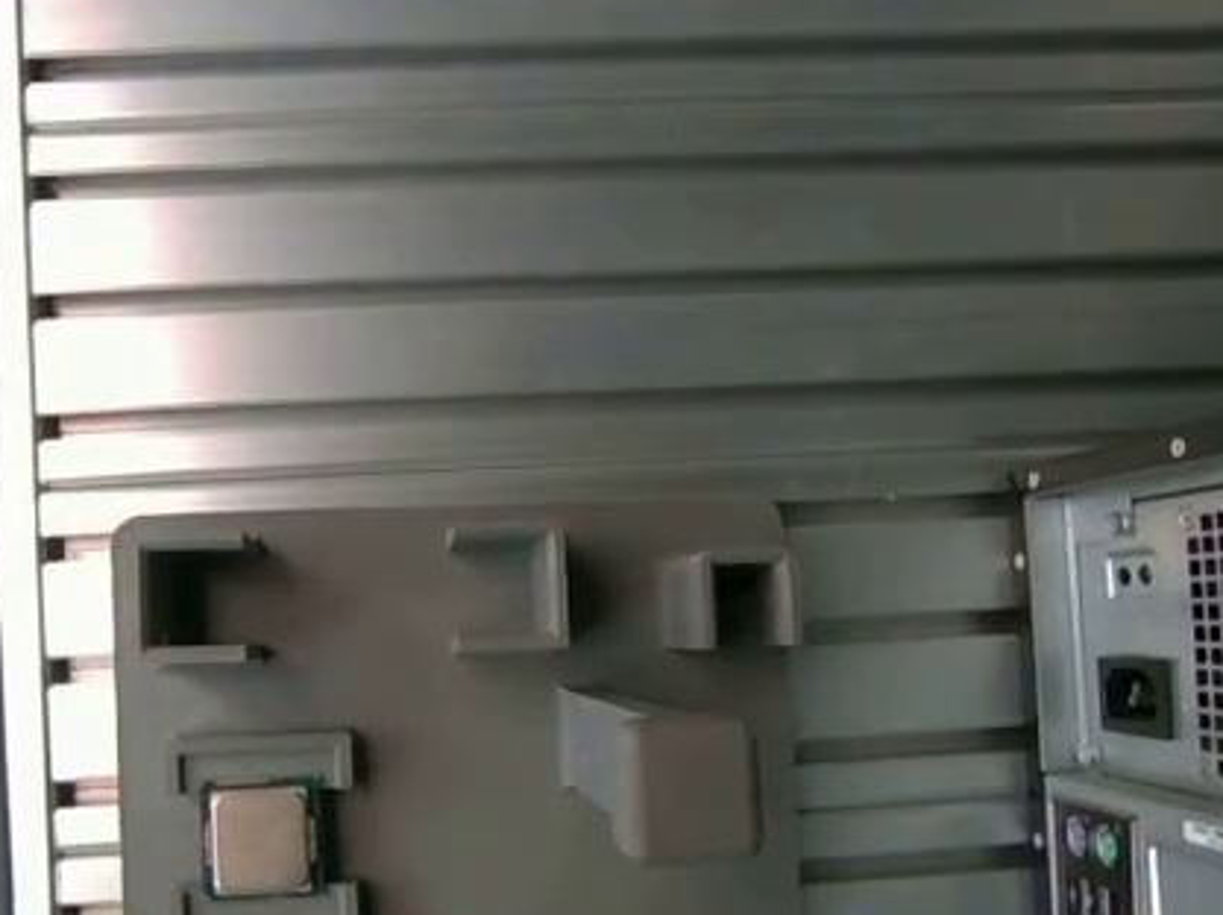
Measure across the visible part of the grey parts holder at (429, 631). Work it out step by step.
Physical size ~ 21.7 cm
Edges: (123, 847), (792, 827)
Size in the image = sqrt((792 - 123)**2 + (847 - 827)**2) = 669 px
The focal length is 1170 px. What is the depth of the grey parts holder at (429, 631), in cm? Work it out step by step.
Distance = focal length * physical size / size in the image = 1170 * 21.7 / 669 = 38.0 cm
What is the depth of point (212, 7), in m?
0.388
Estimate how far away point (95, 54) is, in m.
0.386
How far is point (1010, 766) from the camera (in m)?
0.391
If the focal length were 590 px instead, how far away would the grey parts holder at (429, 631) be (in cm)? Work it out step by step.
Distance = focal length * physical size / size in the image = 590 * 21.7 / 669 = 19.1 cm
